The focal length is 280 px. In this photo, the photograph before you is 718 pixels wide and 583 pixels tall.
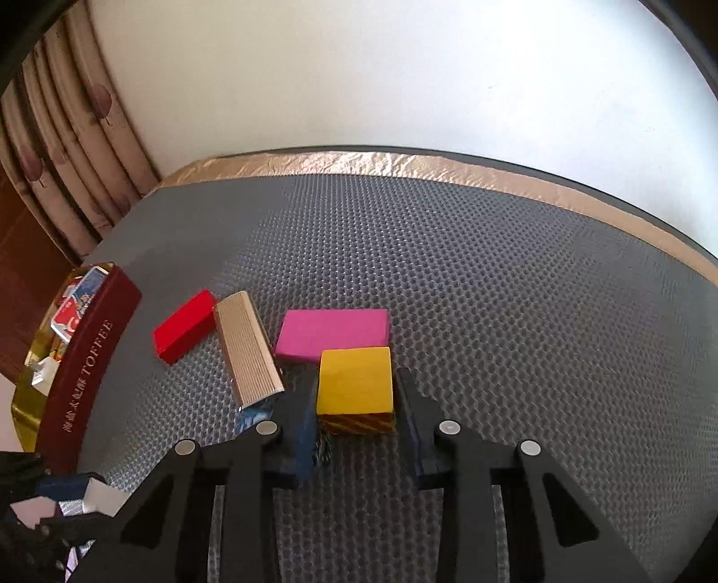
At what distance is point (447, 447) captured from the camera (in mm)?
69

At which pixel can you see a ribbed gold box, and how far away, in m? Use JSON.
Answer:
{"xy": [247, 350], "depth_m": 0.140}

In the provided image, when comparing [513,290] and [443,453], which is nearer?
[443,453]

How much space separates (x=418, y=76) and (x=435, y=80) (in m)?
0.02

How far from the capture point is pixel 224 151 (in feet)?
1.56

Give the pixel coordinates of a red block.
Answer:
[184, 328]

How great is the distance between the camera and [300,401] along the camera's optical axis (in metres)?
0.09

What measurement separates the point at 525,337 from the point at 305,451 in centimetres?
13.9

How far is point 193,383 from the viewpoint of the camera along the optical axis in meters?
0.17

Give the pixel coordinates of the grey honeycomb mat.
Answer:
[494,292]

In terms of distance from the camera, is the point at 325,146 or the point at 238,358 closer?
the point at 238,358

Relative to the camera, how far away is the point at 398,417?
94 millimetres

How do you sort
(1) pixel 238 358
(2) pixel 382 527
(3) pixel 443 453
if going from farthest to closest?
1. (1) pixel 238 358
2. (2) pixel 382 527
3. (3) pixel 443 453

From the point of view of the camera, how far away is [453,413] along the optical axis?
0.13 meters

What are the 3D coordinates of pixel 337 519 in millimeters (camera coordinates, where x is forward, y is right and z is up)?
(104, -11, -100)

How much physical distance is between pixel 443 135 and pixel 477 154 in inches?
2.39

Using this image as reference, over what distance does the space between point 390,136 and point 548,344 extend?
0.38 metres

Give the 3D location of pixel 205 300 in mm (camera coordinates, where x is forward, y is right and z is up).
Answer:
(181, -114, 7)

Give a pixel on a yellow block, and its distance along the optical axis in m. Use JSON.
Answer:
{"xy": [355, 381], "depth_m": 0.103}

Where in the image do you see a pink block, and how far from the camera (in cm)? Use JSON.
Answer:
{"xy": [332, 332], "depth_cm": 13.9}

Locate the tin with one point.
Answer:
(85, 368)

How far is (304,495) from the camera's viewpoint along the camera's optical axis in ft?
0.37

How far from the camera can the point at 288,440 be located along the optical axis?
74mm
